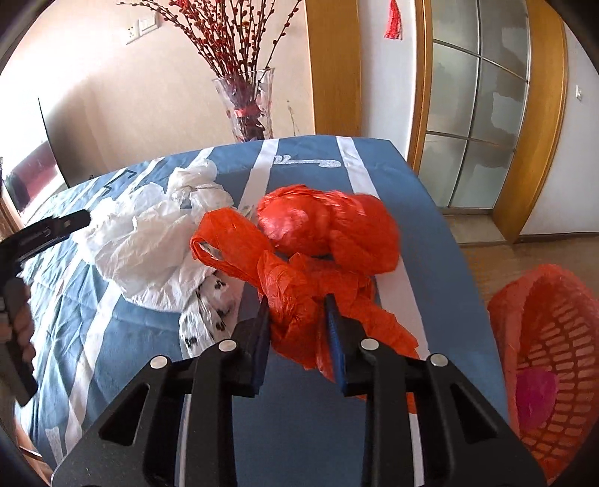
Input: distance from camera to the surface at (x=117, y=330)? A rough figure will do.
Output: 0.14 m
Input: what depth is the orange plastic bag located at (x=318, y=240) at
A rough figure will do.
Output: 0.16 m
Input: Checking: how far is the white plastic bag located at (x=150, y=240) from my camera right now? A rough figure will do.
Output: 0.16 m
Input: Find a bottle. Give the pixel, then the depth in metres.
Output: not in this picture
